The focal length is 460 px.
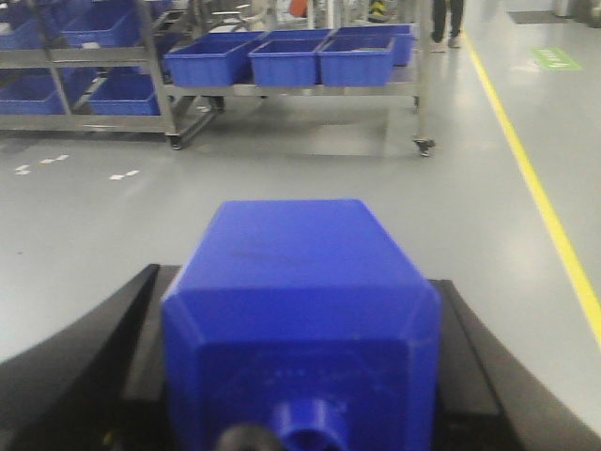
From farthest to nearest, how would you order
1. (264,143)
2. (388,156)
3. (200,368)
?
(264,143) > (388,156) > (200,368)

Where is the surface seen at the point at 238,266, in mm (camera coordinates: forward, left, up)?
(88, 10, -12)

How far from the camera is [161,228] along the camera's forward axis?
6.559 feet

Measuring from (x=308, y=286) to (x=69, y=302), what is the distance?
1.777 meters

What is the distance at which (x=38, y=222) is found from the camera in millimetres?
2130

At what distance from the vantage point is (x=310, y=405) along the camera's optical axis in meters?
0.074

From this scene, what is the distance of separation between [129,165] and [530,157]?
2.089 meters

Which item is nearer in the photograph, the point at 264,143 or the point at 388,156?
the point at 388,156

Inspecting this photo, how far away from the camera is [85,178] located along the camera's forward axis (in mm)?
2470

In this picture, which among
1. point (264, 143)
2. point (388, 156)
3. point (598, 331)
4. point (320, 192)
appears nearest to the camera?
point (598, 331)

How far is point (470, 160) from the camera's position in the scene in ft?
7.599

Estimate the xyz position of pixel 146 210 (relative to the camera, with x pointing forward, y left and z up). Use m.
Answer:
(2.136, 0.659, -0.031)

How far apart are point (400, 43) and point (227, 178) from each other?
1156mm

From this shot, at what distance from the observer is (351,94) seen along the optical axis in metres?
2.294

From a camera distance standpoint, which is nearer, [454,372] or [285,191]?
[454,372]

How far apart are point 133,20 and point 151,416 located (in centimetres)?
287.9

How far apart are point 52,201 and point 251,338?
2.504 metres

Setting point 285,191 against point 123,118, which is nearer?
point 285,191

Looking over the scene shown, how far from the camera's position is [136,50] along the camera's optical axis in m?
2.534

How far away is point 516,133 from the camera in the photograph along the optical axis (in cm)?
254.1

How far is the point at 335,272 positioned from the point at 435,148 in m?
2.514

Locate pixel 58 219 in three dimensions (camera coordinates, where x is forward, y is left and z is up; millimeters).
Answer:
(2140, 1062, -69)

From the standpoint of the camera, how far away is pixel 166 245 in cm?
188.9
